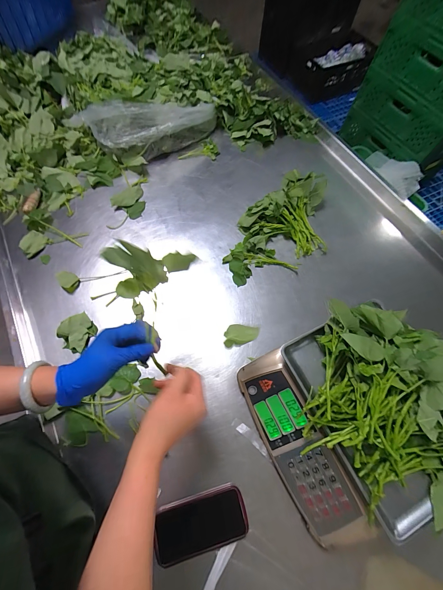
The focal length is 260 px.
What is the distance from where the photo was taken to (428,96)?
1183 mm

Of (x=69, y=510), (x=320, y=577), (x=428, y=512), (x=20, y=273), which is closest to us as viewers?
(x=69, y=510)

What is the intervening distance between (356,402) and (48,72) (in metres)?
1.270

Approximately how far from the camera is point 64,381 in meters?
0.344

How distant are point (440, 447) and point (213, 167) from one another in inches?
34.71

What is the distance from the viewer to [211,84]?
88.7 cm

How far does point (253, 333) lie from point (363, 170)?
2.275ft

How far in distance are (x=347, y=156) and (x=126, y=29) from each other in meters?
1.090

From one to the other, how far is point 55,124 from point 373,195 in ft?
3.471

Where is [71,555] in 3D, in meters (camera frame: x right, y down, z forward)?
(-0.177, 0.307, 0.300)

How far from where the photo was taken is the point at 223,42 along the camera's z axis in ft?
3.512

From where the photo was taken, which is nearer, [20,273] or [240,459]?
[240,459]

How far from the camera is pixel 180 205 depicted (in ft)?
2.557

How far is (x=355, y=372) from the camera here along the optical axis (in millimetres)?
432

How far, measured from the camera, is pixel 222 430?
541 millimetres

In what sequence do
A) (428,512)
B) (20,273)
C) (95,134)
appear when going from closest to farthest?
(428,512), (20,273), (95,134)

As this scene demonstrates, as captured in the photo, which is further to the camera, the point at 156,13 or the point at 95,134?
the point at 156,13

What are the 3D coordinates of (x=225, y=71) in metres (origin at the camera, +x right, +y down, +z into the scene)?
(0.016, -0.829, 0.948)

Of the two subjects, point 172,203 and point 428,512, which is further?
point 172,203

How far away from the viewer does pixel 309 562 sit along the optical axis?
0.458 m

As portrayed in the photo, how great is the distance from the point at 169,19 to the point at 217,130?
61.6cm

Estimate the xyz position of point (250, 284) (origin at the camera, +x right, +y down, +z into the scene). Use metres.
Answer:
(0.077, -0.027, 0.686)

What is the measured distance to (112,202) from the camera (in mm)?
753
